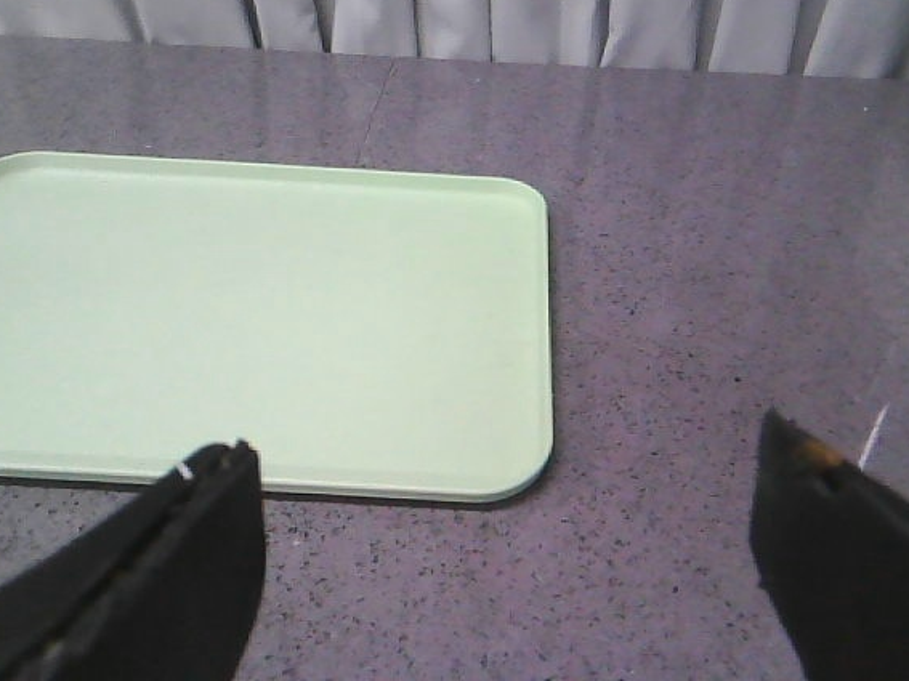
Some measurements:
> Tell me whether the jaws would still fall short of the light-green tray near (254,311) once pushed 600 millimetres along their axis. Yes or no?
No.
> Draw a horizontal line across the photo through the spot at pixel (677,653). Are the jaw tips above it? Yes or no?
Yes.
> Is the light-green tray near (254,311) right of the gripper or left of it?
I'd say left.
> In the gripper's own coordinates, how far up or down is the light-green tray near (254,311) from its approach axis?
Move the gripper 99 millimetres down.
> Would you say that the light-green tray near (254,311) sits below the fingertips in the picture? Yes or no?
No.
